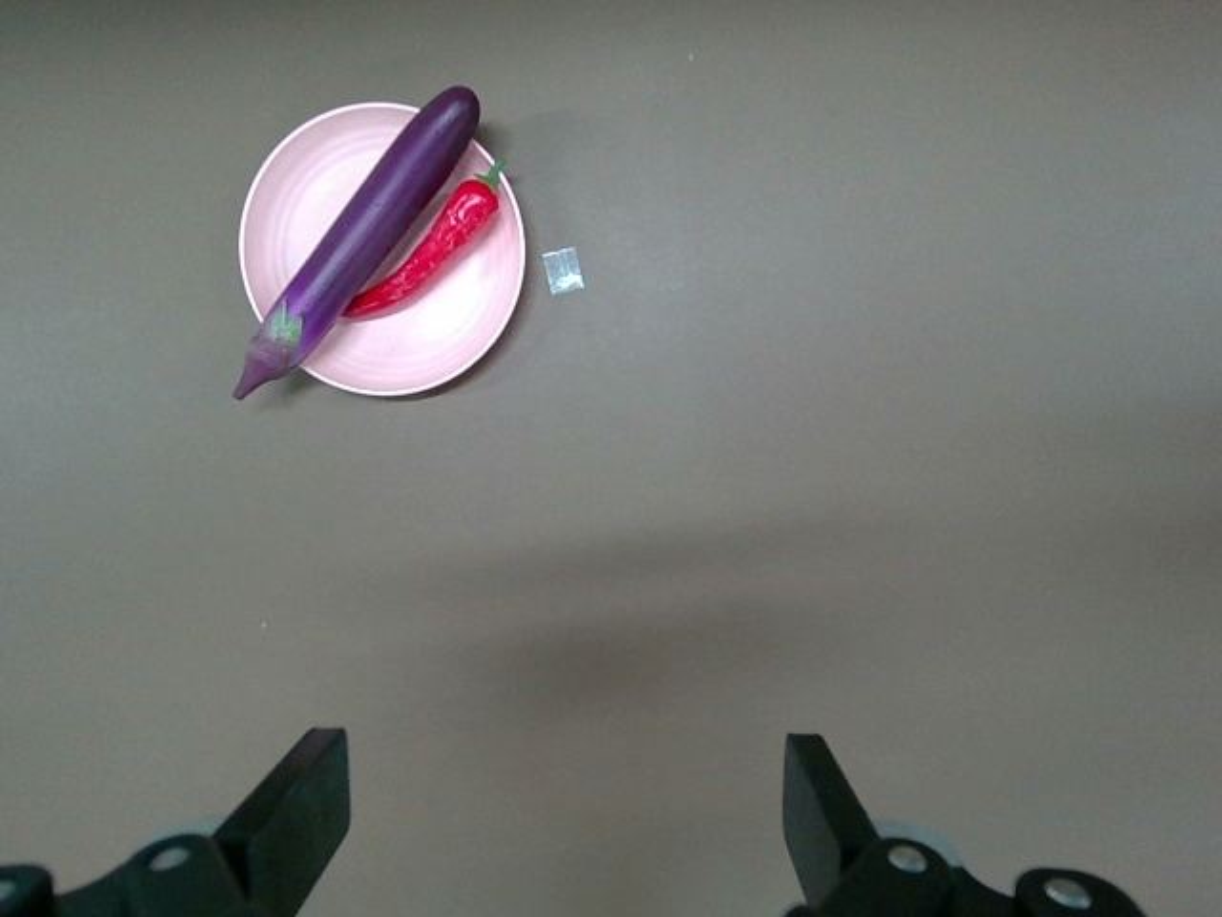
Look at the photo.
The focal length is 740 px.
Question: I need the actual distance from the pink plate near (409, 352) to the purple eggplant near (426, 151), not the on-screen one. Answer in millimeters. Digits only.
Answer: 136

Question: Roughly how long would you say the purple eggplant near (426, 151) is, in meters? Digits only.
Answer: 0.256

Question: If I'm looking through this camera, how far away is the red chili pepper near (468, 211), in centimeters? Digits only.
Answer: 49.7

